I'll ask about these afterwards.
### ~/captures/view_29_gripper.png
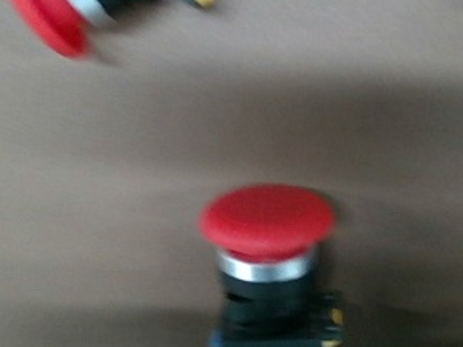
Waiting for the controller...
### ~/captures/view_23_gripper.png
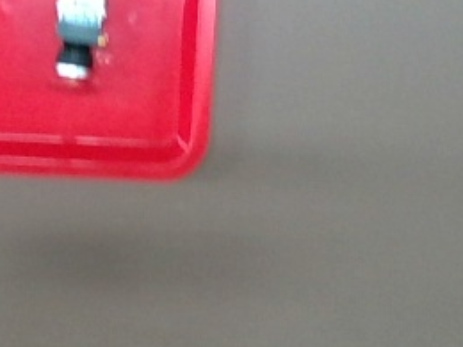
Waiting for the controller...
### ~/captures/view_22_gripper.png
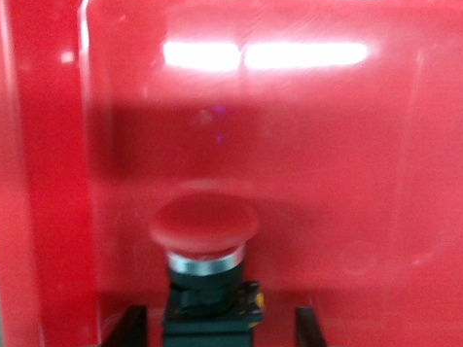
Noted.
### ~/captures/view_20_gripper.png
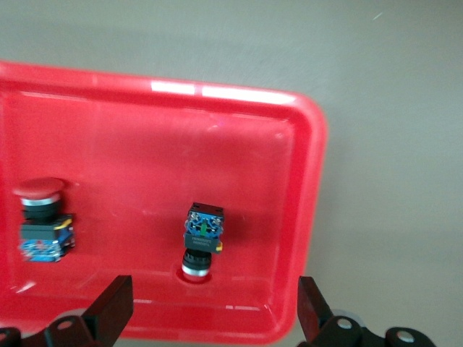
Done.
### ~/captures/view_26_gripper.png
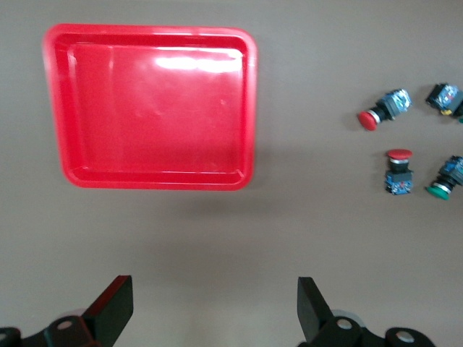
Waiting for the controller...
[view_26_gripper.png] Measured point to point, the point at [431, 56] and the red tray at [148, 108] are 486 millimetres apart.
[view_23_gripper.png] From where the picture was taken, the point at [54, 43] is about 541 millimetres away.
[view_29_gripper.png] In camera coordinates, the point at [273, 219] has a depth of 180 millimetres.
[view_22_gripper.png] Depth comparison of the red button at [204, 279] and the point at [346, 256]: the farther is the point at [346, 256].
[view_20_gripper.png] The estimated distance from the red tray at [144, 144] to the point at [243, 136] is 97 millimetres.
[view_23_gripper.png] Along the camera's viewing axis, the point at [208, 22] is 527 millimetres out.
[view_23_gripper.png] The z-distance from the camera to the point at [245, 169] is 587 millimetres.
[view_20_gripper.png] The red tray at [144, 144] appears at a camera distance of 275 millimetres.
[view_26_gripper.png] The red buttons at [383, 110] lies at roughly 469 millimetres from the camera.
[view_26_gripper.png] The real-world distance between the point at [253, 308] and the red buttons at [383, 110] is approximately 464 millimetres.
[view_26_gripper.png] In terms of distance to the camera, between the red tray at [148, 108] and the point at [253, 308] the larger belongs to the point at [253, 308].
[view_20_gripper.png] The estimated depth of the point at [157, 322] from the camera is 296 millimetres.
